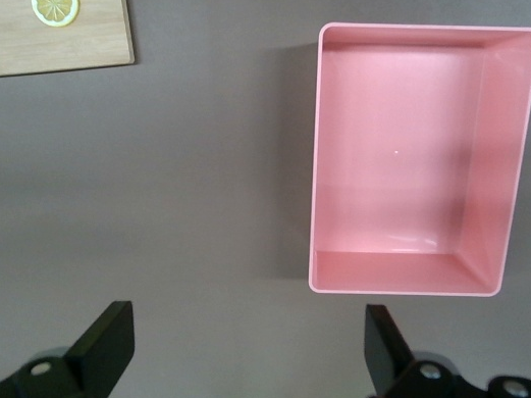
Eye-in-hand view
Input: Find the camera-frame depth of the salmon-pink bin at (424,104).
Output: Roughly 53.5 cm
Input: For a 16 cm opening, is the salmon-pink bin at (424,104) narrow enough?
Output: No
